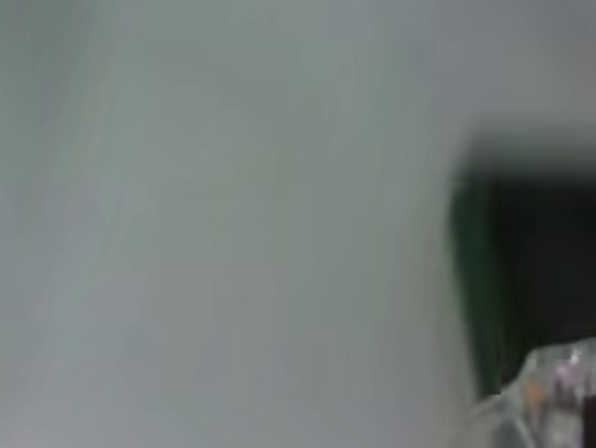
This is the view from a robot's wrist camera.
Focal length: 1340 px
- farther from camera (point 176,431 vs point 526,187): point 526,187
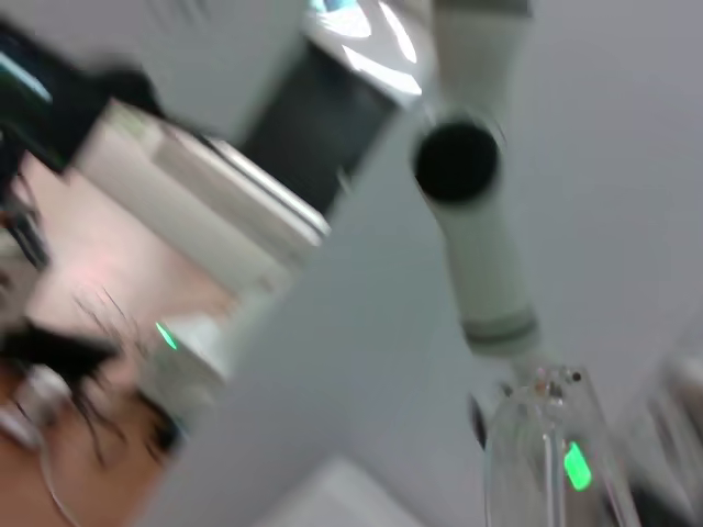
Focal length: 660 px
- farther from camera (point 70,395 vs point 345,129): point 345,129
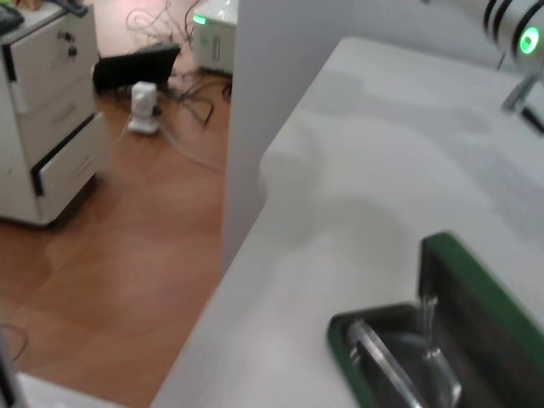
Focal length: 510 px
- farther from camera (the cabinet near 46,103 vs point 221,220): point 221,220
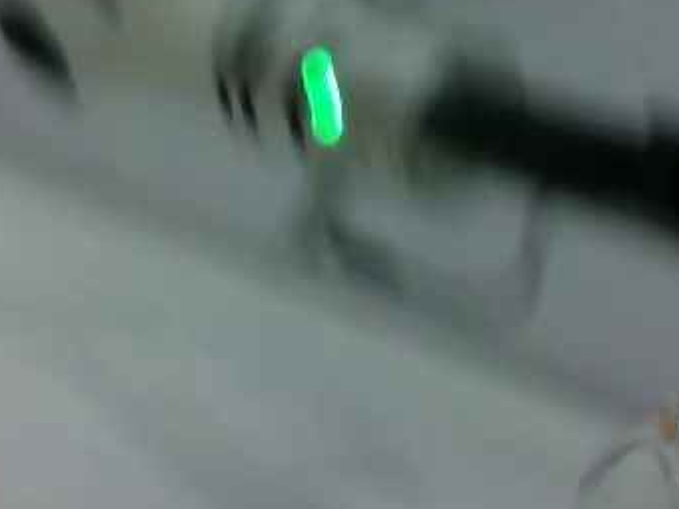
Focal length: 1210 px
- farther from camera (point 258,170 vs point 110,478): point 258,170
